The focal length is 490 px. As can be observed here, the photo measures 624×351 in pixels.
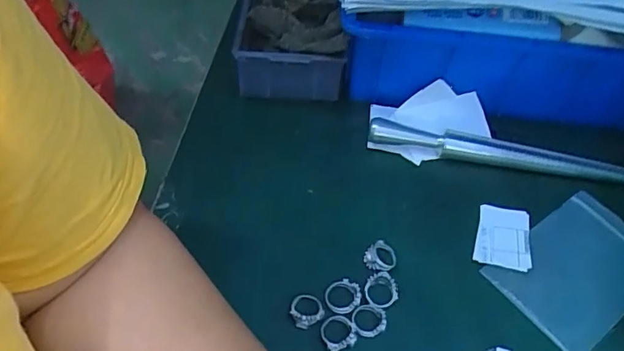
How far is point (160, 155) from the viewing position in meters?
1.60

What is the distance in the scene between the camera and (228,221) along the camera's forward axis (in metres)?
0.36

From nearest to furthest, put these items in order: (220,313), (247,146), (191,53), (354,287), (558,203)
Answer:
(220,313), (354,287), (558,203), (247,146), (191,53)

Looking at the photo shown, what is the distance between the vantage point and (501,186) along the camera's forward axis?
387 millimetres

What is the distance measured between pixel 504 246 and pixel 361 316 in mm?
118

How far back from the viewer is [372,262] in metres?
0.34

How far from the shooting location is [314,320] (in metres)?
0.31

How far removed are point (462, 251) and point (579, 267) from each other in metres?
0.08

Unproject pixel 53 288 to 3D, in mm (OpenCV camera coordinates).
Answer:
(-128, 56, 243)

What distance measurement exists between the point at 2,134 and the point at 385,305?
9.54 inches

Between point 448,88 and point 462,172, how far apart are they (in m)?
0.07

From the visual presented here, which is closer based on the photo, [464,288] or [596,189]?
[464,288]

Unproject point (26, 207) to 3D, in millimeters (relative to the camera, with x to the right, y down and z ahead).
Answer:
(-111, 12, 189)

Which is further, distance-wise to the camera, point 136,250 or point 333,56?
point 333,56

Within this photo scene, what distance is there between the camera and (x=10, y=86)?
6.68 inches

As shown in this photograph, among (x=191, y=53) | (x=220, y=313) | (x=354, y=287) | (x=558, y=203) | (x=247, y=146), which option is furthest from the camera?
(x=191, y=53)

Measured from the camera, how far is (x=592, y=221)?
37.5cm

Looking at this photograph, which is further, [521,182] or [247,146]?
[247,146]

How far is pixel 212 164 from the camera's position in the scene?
0.42 meters

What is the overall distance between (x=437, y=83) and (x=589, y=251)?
0.558 feet

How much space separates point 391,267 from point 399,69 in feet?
0.54

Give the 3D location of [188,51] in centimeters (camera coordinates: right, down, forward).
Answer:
(-51.2, -51.2, 203.0)

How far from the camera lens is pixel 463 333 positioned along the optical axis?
1.034 ft
